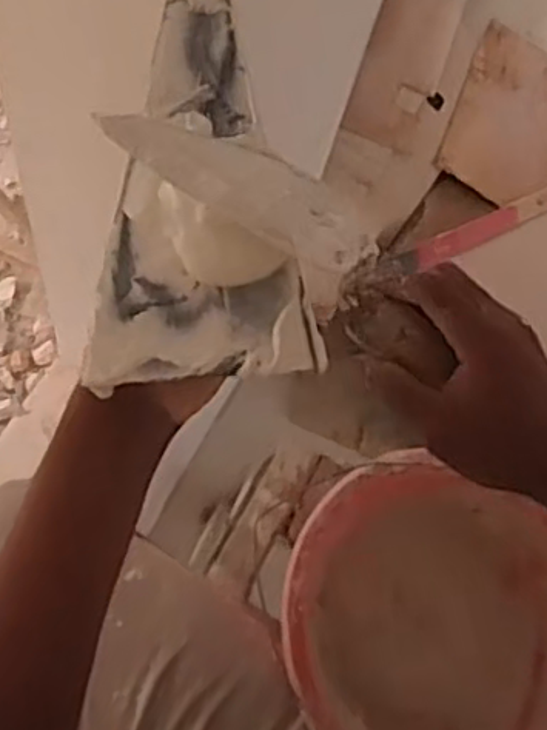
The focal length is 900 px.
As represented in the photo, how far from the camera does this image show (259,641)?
64.3 cm

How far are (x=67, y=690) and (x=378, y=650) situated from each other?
13.97 inches

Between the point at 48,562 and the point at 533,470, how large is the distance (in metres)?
0.24

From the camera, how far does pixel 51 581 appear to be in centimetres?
45.3

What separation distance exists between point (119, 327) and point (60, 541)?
109 mm

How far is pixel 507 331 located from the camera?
480mm

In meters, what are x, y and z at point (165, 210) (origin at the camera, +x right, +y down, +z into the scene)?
(-0.056, -0.081, 0.460)

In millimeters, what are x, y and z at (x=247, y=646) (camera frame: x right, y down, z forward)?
(-20, 180, 641)

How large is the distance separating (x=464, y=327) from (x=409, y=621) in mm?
358

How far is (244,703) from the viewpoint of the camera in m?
0.63

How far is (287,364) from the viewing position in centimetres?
42.6

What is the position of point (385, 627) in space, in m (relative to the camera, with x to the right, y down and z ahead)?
(0.084, 0.197, 0.759)

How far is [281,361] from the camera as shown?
0.43 metres

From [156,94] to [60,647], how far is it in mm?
301

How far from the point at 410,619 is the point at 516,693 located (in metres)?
0.09

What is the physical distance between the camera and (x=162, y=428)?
18.48 inches

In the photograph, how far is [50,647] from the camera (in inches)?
17.83

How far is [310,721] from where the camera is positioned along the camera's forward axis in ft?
2.04
